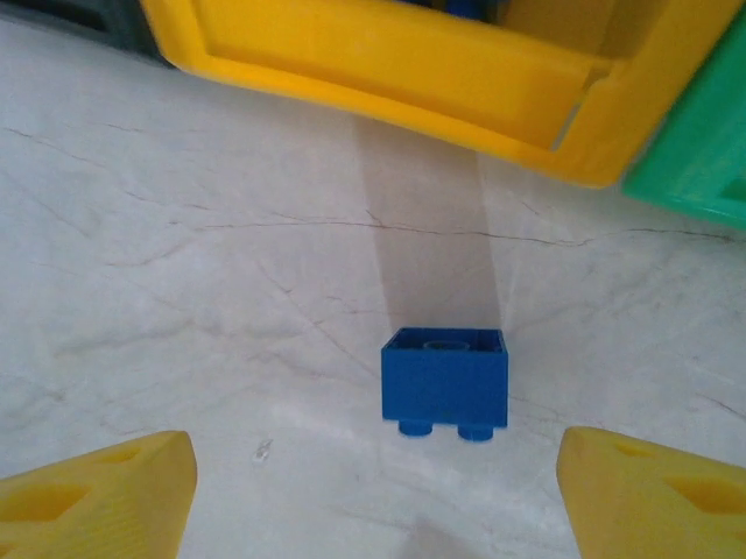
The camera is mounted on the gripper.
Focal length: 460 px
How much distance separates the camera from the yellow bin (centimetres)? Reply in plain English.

It's 9.9 centimeters away.

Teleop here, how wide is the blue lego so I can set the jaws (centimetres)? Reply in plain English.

roughly 3.1 centimeters

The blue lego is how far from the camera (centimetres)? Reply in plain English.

Approximately 11.4 centimeters.

